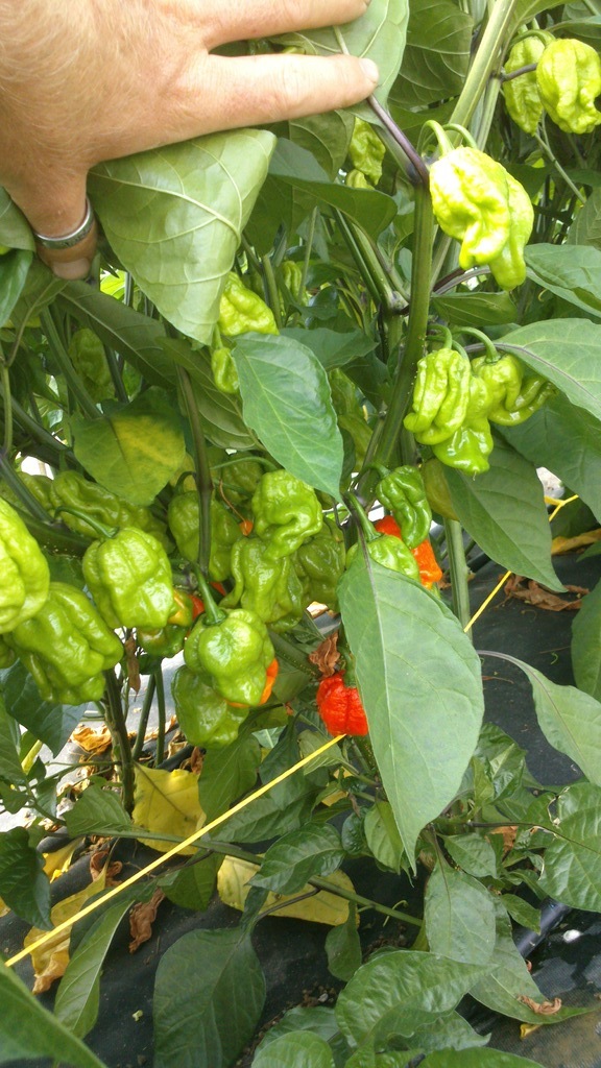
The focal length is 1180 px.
Query: How about the wrinkled green pepper at (482, 213), does it exceed 2 inches across?
Options: Yes | No
Result: No
Query: Tell me if the green leaf at (412, 688) is wider than 4 inches.
Options: Yes | No
Result: No
Query: What's the end-to-end length of the wrinkled green pepper at (482, 213)?
Options: 2 inches | 1 inch
Result: 2 inches
Query: Could a parallel gripper set to 0.6 inches close around the curled pepper at (231, 655)?
Options: No | Yes
Result: No
